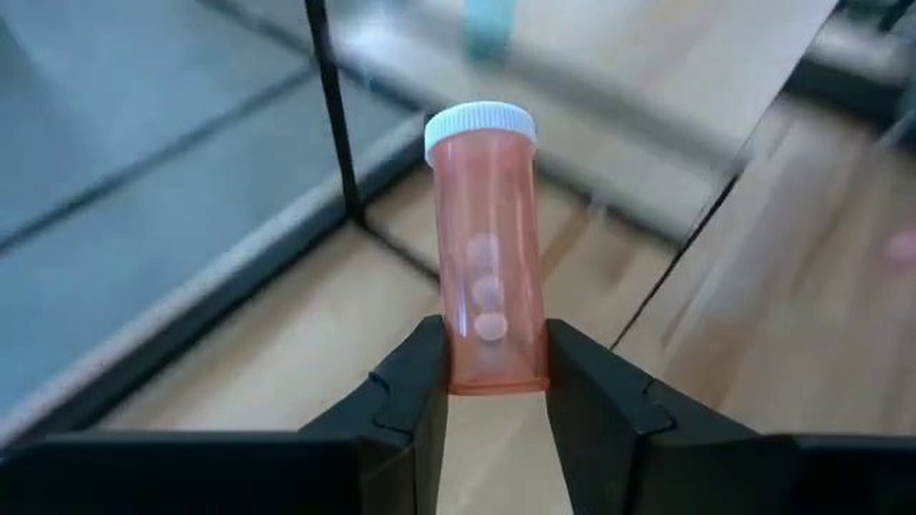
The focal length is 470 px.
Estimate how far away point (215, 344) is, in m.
0.286
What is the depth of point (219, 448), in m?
0.034
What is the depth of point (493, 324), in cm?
9.8
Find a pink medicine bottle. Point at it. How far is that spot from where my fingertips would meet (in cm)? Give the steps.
Where the fingertips would meet: pixel (504, 342), depth ≈ 11.0 cm
Pink medicine bottle: pixel (494, 258), depth ≈ 10.1 cm
Forward = object depth - fingertip depth = 10.1 - 11.0 = -0.9 cm
Right of the fingertips ≈ -0.3 cm
Down from the fingertips ≈ -2.0 cm
Total distance = √(forward² + right² + down²) = √((-0.9)² + (-0.3)² + (-2.0)²) = 2.2 cm
